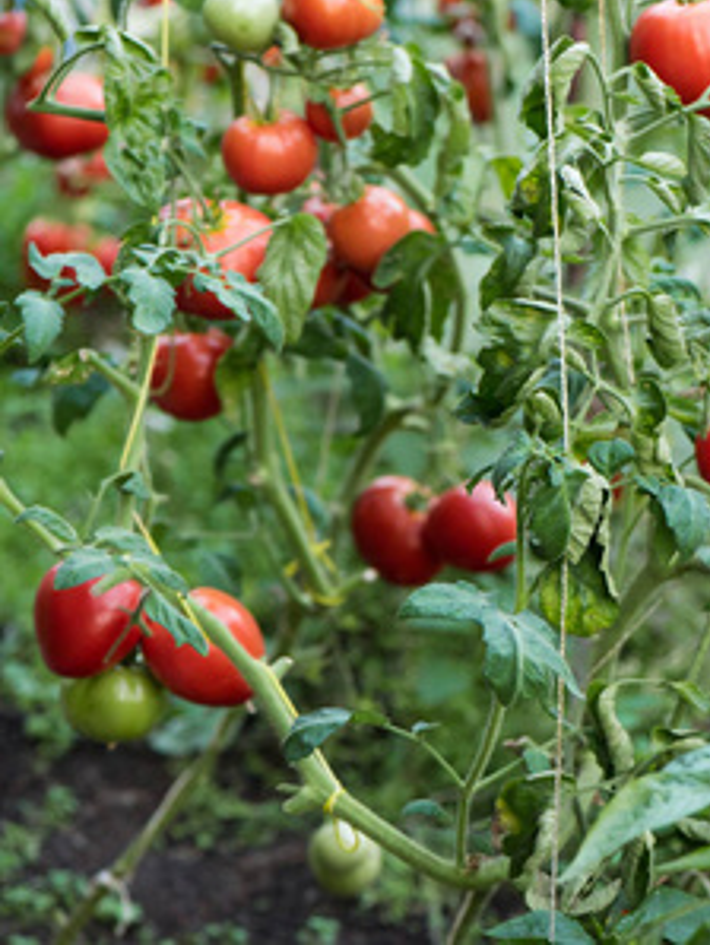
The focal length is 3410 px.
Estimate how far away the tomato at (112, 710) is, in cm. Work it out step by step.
Endpoints: (62, 705), (163, 705)
Real span: about 5.9 cm
Span in pixels = 163 - 62 = 101 px
Distance = focal length * real span / span in pixels = 3410 * 5.9 / 101 = 199.2 cm
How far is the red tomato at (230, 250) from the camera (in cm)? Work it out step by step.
Endpoints: (223, 200), (223, 320)
Real span: about 6.9 cm
Span in pixels = 320 - 200 = 120 px
Distance = focal length * real span / span in pixels = 3410 * 6.9 / 120 = 196.1 cm
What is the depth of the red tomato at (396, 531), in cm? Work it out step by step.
Endpoints: (380, 476), (409, 587)
Real span: about 7.5 cm
Span in pixels = sqrt((409 - 380)^2 + (587 - 476)^2) = 115 px
Distance = focal length * real span / span in pixels = 3410 * 7.5 / 115 = 222.4 cm
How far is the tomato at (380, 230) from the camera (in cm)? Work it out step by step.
Endpoints: (333, 255), (406, 202)
Real span: about 5.5 cm
Span in pixels = sqrt((406 - 333)^2 + (255 - 202)^2) = 90 px
Distance = focal length * real span / span in pixels = 3410 * 5.5 / 90 = 208.4 cm
